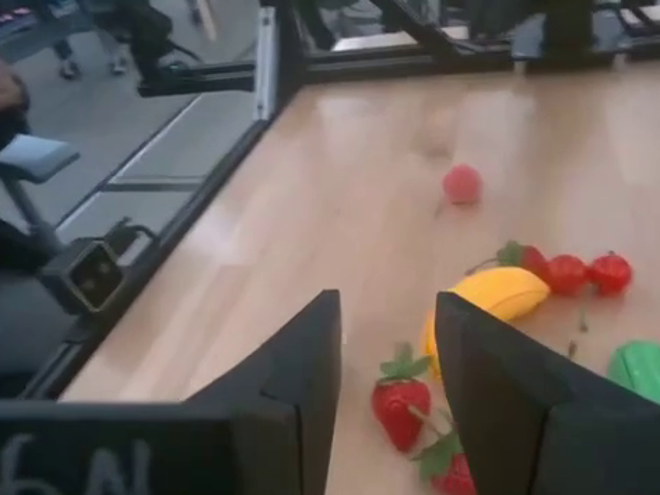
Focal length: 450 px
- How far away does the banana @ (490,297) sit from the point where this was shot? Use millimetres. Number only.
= 270
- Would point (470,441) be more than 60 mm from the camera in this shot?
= yes
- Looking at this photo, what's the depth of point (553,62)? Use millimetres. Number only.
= 536
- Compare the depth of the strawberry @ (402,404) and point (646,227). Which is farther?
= point (646,227)
